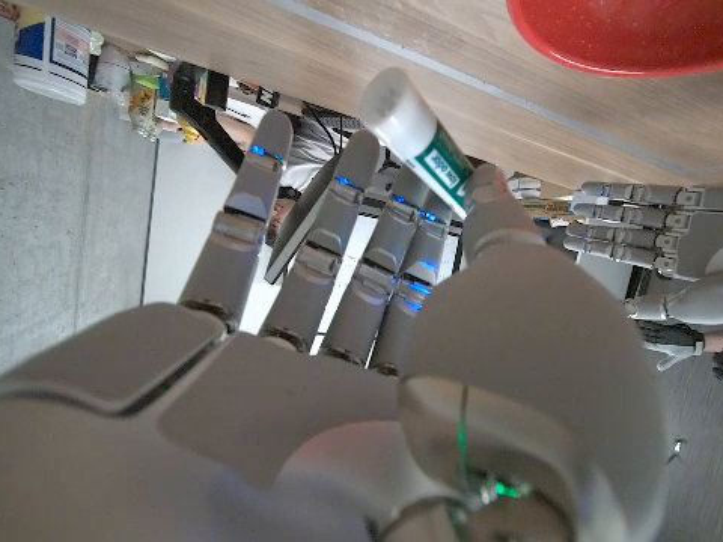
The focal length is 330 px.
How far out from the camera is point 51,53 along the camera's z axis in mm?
738

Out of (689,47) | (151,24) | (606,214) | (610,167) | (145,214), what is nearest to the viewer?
(689,47)

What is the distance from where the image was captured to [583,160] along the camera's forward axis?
549 millimetres

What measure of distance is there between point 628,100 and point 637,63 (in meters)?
0.177

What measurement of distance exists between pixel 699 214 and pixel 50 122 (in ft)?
5.137

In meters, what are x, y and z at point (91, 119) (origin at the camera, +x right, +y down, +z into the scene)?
(-0.992, -0.518, 1.370)

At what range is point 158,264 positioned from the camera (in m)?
2.208

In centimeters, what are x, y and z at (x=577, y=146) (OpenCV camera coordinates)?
(34.2, -18.2, 49.7)

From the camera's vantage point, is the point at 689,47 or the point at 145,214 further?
the point at 145,214

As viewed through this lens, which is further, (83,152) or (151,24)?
(83,152)

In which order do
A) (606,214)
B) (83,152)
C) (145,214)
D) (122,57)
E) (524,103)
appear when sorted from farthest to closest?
1. (145,214)
2. (83,152)
3. (122,57)
4. (524,103)
5. (606,214)

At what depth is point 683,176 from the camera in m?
0.515

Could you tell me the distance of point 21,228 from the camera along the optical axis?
107.9 cm

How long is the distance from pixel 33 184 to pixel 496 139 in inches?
51.79

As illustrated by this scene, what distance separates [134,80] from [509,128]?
117.7 cm

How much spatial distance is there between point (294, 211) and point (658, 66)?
69.6cm

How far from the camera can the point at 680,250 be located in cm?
29.6

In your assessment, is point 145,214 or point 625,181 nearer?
point 625,181

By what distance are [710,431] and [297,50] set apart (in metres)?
2.249

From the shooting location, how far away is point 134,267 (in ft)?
6.668

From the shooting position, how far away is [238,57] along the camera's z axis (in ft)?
1.616

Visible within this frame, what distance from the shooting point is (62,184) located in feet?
4.097

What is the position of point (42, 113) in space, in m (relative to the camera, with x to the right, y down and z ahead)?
(-0.927, -0.427, 1.103)
